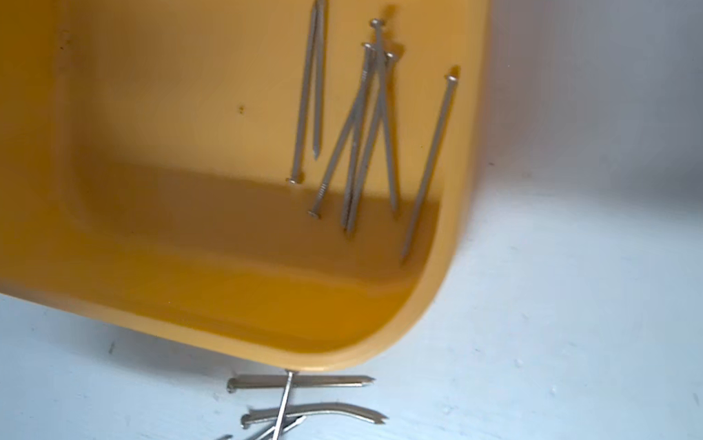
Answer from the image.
- Tell me: pixel x=575, y=248 or pixel x=418, y=347, which is nearer the camera?
(A) pixel x=418, y=347
(B) pixel x=575, y=248
- (B)
- Tell me: pixel x=9, y=161 or pixel x=298, y=103, which is nearer the camera?
(A) pixel x=9, y=161
(B) pixel x=298, y=103
- (B)
- Tell me: pixel x=700, y=310 or pixel x=230, y=166, which is nearer the camera?
(A) pixel x=700, y=310
(B) pixel x=230, y=166
- (A)
